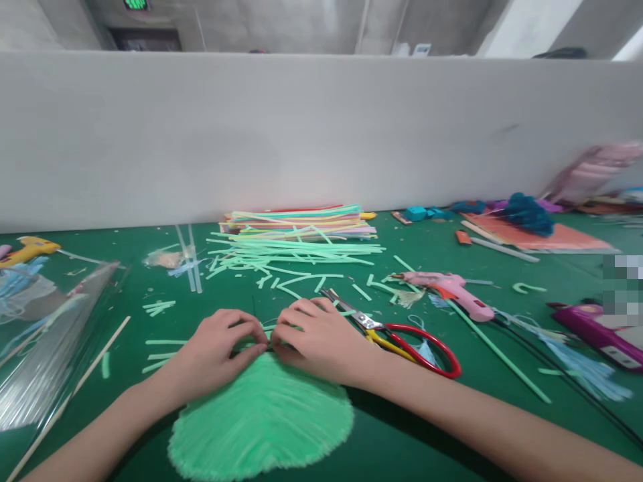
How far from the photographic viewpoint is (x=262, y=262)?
0.413 m

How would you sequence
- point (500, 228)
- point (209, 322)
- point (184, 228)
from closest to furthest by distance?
point (209, 322) → point (184, 228) → point (500, 228)

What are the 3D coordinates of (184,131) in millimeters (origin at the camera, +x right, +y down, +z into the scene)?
(-329, -350, 466)

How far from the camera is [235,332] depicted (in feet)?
0.758

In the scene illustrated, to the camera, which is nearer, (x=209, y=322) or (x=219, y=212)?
(x=209, y=322)

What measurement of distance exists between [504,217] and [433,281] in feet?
1.525

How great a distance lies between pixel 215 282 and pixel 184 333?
0.384 ft

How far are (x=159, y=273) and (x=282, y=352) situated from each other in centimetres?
29.5

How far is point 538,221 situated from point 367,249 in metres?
0.453

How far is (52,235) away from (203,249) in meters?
0.401

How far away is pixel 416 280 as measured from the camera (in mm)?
406

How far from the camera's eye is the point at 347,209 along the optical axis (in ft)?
1.672

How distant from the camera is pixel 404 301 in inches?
14.84

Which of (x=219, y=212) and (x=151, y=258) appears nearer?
(x=151, y=258)

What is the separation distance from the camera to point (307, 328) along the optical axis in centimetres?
23.5

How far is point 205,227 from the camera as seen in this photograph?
0.519m

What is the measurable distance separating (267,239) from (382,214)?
1.220ft

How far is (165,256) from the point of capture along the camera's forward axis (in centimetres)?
38.4

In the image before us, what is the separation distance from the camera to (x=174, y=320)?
283 millimetres

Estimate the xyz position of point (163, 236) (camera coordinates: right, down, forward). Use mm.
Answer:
(-383, -14, 457)

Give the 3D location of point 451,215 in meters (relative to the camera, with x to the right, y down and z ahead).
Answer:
(0.356, -0.094, 0.692)

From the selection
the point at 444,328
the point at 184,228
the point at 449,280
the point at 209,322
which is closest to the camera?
the point at 209,322

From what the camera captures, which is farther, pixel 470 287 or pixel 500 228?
pixel 500 228
